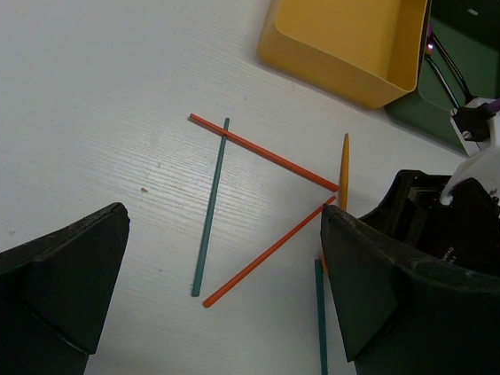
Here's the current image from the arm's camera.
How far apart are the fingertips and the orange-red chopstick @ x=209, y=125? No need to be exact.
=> Something like 23 centimetres.
